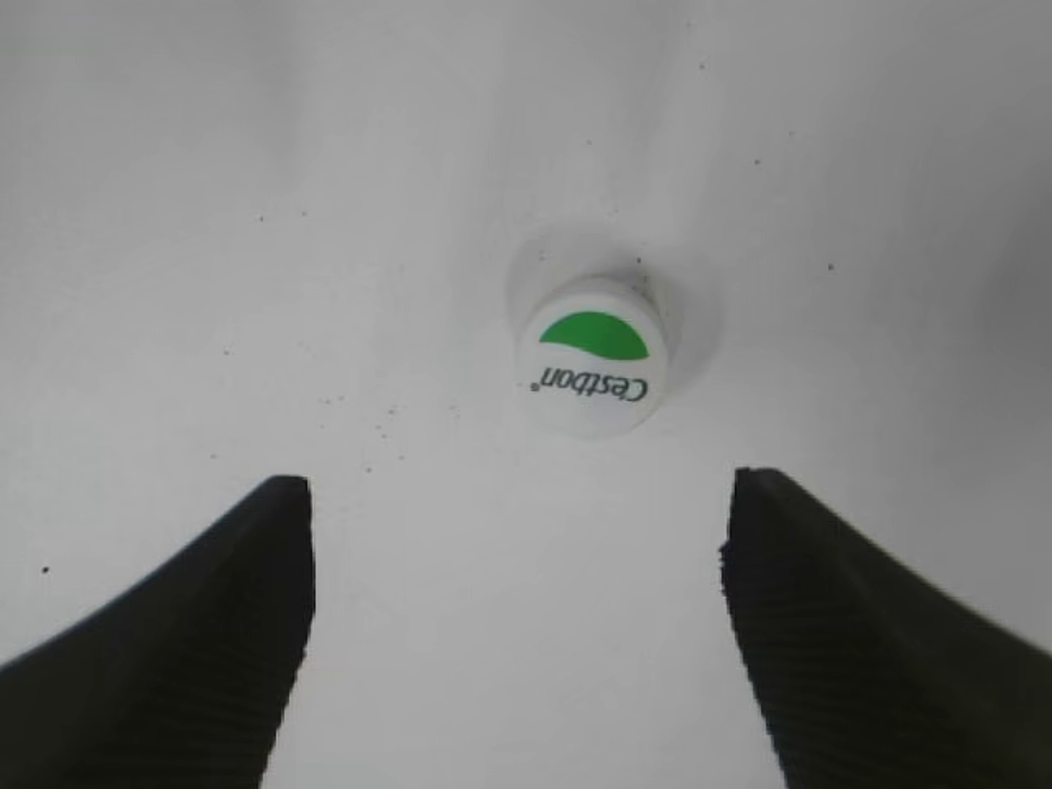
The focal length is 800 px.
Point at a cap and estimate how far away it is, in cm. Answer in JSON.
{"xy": [592, 352], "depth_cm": 15.8}
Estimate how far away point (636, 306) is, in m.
0.155
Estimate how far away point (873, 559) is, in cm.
9.1
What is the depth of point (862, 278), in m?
0.156
